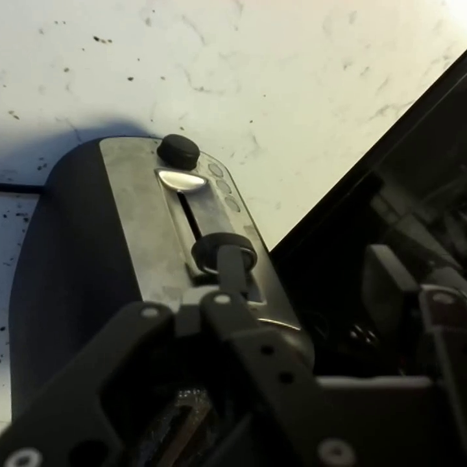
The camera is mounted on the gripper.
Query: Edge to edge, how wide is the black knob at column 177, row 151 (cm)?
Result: Probably around 2.7 cm.
